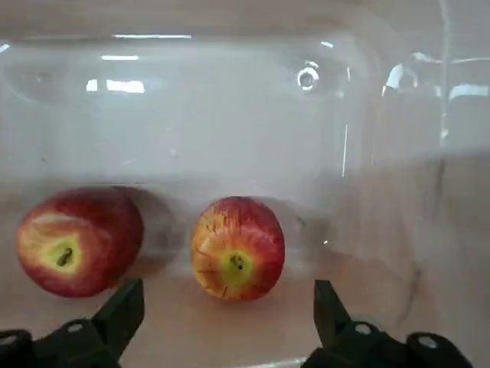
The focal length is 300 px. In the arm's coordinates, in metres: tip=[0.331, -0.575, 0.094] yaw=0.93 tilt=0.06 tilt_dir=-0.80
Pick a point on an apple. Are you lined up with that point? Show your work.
Apple: pixel (236, 246)
Going straight down, the gripper lands at: (234, 261)
Error right in the image ~ 0.002 m
Error up in the image ~ 0.009 m
Image right, in the arm's axes = (cos(yaw), sin(yaw)) = (cos(0.93), sin(0.93)) = (0.598, 0.802)
Image up, in the arm's axes = (-sin(yaw), cos(yaw)) = (-0.802, 0.598)
Move = error right * image right + error up * image up = 0.002 * (0.598, 0.802) + 0.009 * (-0.802, 0.598) = (-0.006, 0.007) m
Goal = tip + move = (0.331, -0.575) + (-0.006, 0.007) = (0.325, -0.568) m
Distance to move = sqrt((-0.006)**2 + 0.007**2) = 0.009 m
Lined up (within 0.02 m)? 0.009 < 0.02, so yes
